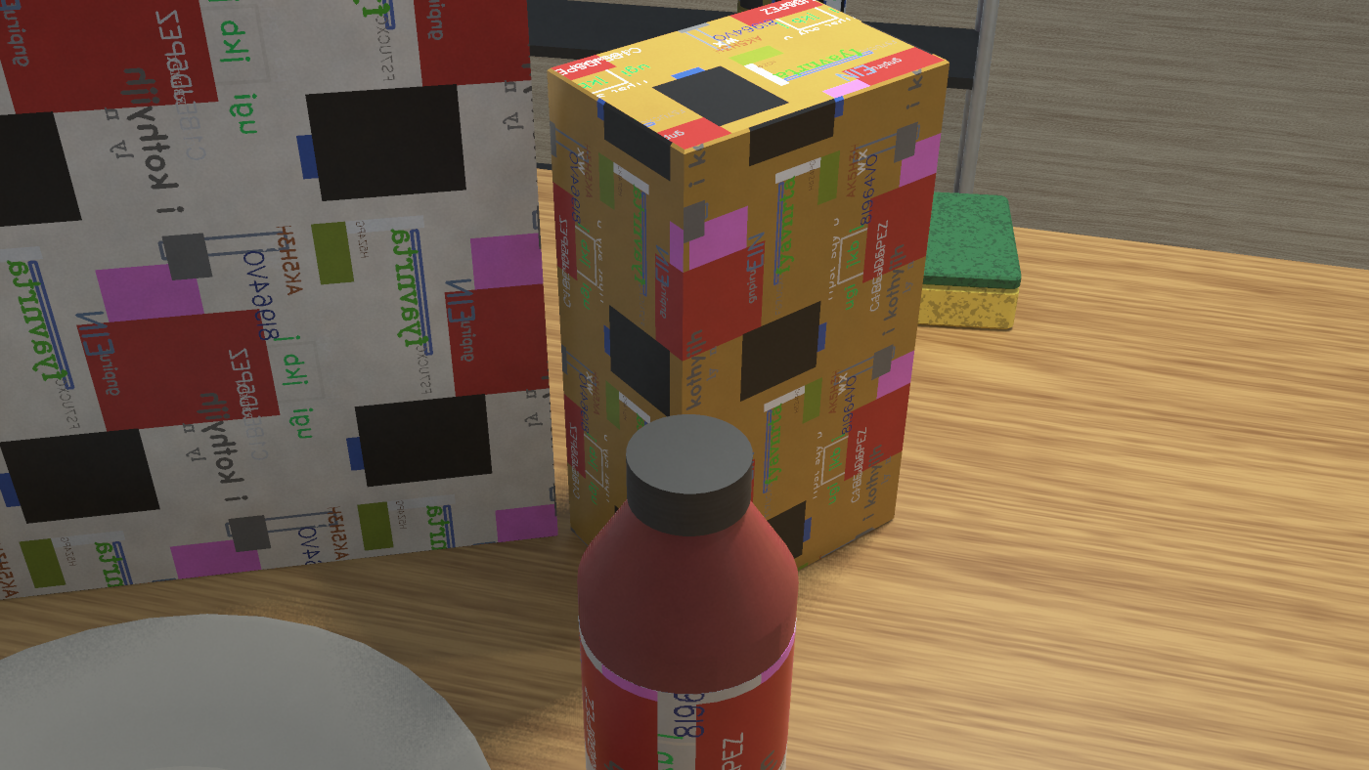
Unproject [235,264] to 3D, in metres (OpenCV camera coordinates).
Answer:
(-0.132, -0.035, 0.428)

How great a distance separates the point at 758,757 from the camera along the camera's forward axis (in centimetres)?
37.8

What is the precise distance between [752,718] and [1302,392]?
32.9cm

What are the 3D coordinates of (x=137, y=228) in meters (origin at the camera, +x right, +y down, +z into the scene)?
(-0.156, -0.045, 0.416)

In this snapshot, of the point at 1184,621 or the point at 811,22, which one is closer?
the point at 811,22

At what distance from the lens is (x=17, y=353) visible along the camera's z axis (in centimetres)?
43.2

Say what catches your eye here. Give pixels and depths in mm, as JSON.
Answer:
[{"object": "box", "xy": [747, 255], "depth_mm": 405}]

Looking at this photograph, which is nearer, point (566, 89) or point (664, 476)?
point (664, 476)

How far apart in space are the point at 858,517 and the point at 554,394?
0.463 feet

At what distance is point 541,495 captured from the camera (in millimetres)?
500

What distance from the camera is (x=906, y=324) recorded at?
0.468 m

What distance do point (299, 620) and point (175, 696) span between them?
52mm

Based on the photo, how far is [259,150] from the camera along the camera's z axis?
0.409 meters

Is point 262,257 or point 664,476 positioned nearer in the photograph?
point 664,476

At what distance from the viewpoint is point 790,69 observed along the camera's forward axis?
41.2 centimetres

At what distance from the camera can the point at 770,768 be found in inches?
15.19

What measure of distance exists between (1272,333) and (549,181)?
1.127 ft

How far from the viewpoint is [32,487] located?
1.512 ft
